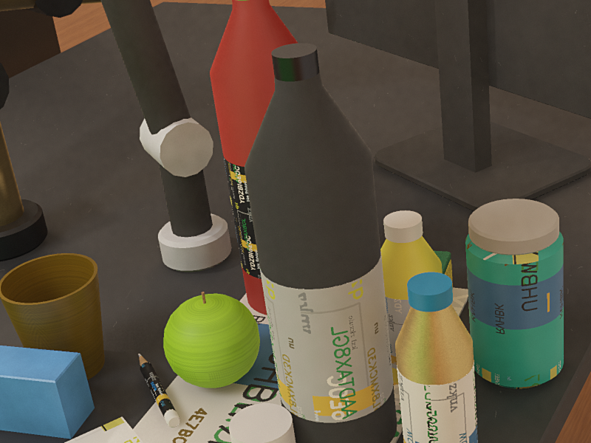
Distance, the spot at x=588, y=371 to the cup seen at x=60, y=315? Answer in inches. A rough figure will do. Number only.
18
Please tell me the depth of the cup seen at x=60, y=315 as seen from the camera. Answer in inches. A rough figure will do. Number only.
34
By what amount is the monitor seen at x=470, y=62 deeper than the pen seen at x=159, y=393? Answer in inches. A rough figure will do. Number only.
10
What's the distance between the monitor seen at x=470, y=62 and the spot at x=371, y=55? Answer in inches. A rough figure will do. Number only.
20
Which of these is closer to the viewer: the bottle seen at x=435, y=366 or the spot at x=72, y=383?
bottle seen at x=435, y=366
